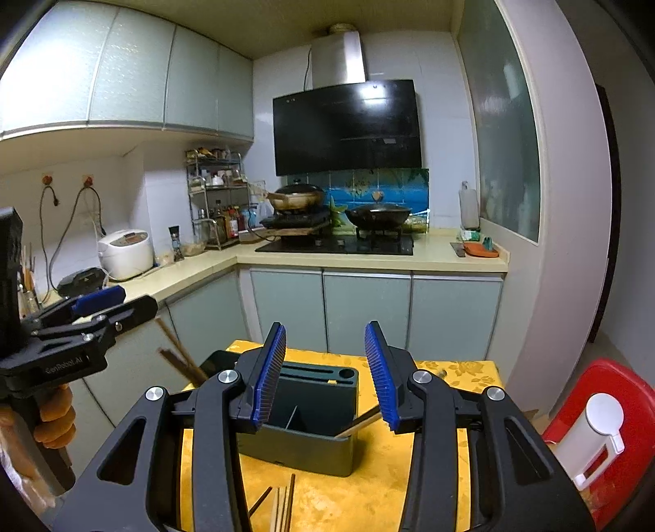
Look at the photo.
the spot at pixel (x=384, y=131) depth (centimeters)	116.9
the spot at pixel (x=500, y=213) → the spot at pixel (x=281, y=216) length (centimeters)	104.9
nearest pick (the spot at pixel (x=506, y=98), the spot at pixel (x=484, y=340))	spot at pixel (x=506, y=98)
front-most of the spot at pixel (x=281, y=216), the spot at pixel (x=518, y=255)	spot at pixel (x=518, y=255)
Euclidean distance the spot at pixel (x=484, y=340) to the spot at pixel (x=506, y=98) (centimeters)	99.0
